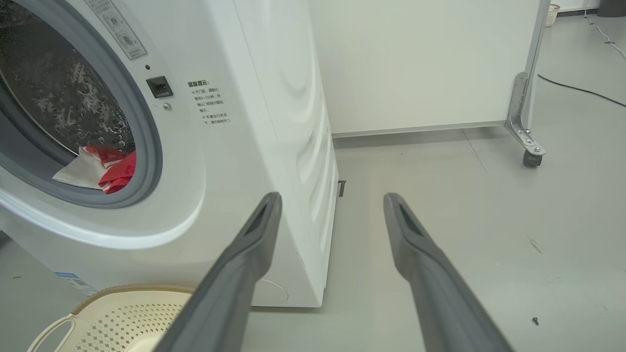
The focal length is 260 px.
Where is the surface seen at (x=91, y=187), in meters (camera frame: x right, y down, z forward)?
(-0.363, 0.019, 0.426)

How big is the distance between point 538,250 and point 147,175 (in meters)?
0.767

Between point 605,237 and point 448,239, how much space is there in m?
0.336

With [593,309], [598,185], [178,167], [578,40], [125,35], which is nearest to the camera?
[125,35]

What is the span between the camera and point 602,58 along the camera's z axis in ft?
4.487

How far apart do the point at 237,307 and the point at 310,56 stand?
0.600 metres

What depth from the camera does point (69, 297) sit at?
668mm

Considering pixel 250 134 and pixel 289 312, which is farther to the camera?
pixel 289 312

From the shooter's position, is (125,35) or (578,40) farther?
(578,40)

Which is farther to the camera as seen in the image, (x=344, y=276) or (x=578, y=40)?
(x=578, y=40)

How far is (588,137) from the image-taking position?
2.726ft

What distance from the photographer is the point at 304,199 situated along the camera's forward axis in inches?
17.38

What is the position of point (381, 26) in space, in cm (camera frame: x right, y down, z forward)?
(19.4, -42.8, 77.4)

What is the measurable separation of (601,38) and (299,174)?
2.442 metres

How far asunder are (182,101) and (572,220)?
836 mm

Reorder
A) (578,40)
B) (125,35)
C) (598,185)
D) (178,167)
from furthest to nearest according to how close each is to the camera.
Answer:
(578,40) > (598,185) > (178,167) > (125,35)

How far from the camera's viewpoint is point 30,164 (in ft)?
1.325

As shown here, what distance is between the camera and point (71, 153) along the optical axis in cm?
47.4

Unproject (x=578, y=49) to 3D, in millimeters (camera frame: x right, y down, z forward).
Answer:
(1645, -789, 1551)

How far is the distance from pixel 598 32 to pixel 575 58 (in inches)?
26.21

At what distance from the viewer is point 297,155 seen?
429 millimetres

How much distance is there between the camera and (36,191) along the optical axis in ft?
1.372

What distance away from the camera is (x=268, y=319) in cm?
53.3
